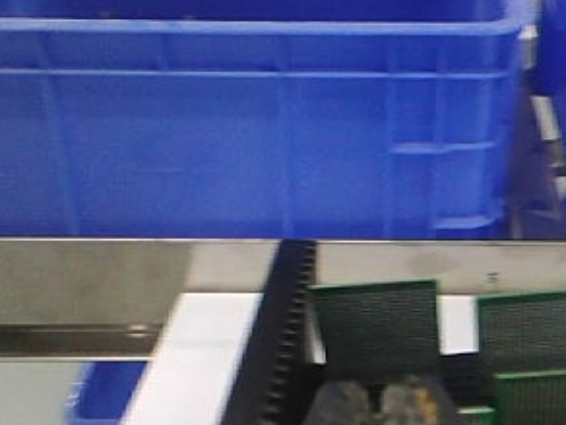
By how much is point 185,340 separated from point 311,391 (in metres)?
0.15

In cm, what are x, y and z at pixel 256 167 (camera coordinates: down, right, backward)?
(-2.7, -1.6, -58.5)

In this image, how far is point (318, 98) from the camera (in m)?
0.56

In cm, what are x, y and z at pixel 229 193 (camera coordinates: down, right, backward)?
(-1.2, -3.3, -59.6)

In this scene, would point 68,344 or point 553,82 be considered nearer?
point 68,344

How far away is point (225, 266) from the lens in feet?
2.00

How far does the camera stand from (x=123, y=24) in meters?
0.54

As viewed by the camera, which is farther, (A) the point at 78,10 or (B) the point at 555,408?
(A) the point at 78,10

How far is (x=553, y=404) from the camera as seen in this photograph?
365 mm

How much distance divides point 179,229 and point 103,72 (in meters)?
0.11

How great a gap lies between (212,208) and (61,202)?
0.304ft

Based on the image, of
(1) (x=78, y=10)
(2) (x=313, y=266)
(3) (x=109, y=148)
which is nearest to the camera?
(2) (x=313, y=266)

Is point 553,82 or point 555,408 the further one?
point 553,82

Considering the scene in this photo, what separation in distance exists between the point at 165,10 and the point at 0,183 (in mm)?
293

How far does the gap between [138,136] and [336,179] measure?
120 millimetres

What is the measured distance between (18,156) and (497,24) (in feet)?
0.96

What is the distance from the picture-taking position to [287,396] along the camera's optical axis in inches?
14.13

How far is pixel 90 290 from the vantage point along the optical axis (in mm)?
627

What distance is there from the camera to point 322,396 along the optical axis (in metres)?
0.11

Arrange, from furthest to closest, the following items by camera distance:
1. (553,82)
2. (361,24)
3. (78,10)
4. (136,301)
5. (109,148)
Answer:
1. (78,10)
2. (553,82)
3. (136,301)
4. (109,148)
5. (361,24)

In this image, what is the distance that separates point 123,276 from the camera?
2.030ft

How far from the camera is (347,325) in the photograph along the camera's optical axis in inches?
17.15

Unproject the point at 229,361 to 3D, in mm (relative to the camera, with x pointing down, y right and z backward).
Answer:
(84, -30, -540)
